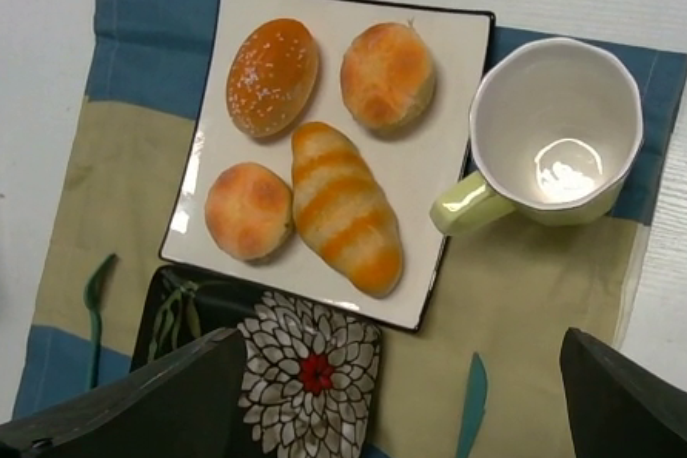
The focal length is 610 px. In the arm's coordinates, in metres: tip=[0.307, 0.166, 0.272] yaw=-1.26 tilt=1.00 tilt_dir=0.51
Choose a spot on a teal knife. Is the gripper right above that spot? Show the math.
Teal knife: at (476, 395)
Going straight down, the gripper lands at: (533, 336)
Gap right in the image ≈ -0.037 m
Gap up in the image ≈ -0.040 m
Image right, in the arm's axes = (cos(yaw), sin(yaw)) = (cos(-1.26), sin(-1.26)) = (0.306, -0.952)
Image up, in the arm's axes = (-sin(yaw), cos(yaw)) = (0.952, 0.306)
Move = gap right · image right + gap up · image up = -0.037 · (0.306, -0.952) + (-0.040) · (0.952, 0.306) = (-0.049, 0.023) m
Goal = tip + move = (0.307, 0.166) + (-0.049, 0.023) = (0.258, 0.189) m
Length of the move = √((-0.049)² + 0.023²) = 0.054 m
Lined up (within 0.02 m)? 0.054 ≥ 0.02, so no
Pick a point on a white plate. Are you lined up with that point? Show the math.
White plate: at (415, 167)
Going straight down, the gripper lands at: (533, 336)
Gap right in the image ≈ -0.077 m
Gap up in the image ≈ 0.112 m
Image right, in the arm's axes = (cos(yaw), sin(yaw)) = (cos(-1.26), sin(-1.26)) = (0.306, -0.952)
Image up, in the arm's axes = (-sin(yaw), cos(yaw)) = (0.952, 0.306)
Move = gap right · image right + gap up · image up = -0.077 · (0.306, -0.952) + 0.112 · (0.952, 0.306) = (0.083, 0.108) m
Goal = tip + move = (0.307, 0.166) + (0.083, 0.108) = (0.390, 0.274) m
Length of the move = √(0.083² + 0.108²) = 0.136 m
Lined up (within 0.02 m)? 0.136 ≥ 0.02, so no
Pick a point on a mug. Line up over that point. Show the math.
Mug: at (555, 121)
Going straight down, the gripper lands at: (533, 336)
Gap right in the image ≈ 0.018 m
Gap up in the image ≈ 0.128 m
Image right, in the arm's axes = (cos(yaw), sin(yaw)) = (cos(-1.26), sin(-1.26)) = (0.306, -0.952)
Image up, in the arm's axes = (-sin(yaw), cos(yaw)) = (0.952, 0.306)
Move = gap right · image right + gap up · image up = 0.018 · (0.306, -0.952) + 0.128 · (0.952, 0.306) = (0.127, 0.022) m
Goal = tip + move = (0.307, 0.166) + (0.127, 0.022) = (0.434, 0.188) m
Length of the move = √(0.127² + 0.022²) = 0.129 m
Lined up to begin with (within 0.02 m)? 0.129 ≥ 0.02, so no
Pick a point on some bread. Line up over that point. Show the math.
Bread: at (274, 68)
Going straight down, the gripper lands at: (533, 336)
Gap right in the image ≈ -0.163 m
Gap up in the image ≈ 0.174 m
Image right, in the arm's axes = (cos(yaw), sin(yaw)) = (cos(-1.26), sin(-1.26)) = (0.306, -0.952)
Image up, in the arm's axes = (-sin(yaw), cos(yaw)) = (0.952, 0.306)
Move = gap right · image right + gap up · image up = -0.163 · (0.306, -0.952) + 0.174 · (0.952, 0.306) = (0.116, 0.208) m
Goal = tip + move = (0.307, 0.166) + (0.116, 0.208) = (0.423, 0.374) m
Length of the move = √(0.116² + 0.208²) = 0.238 m
Lined up to begin with (within 0.02 m)? 0.238 ≥ 0.02, so no
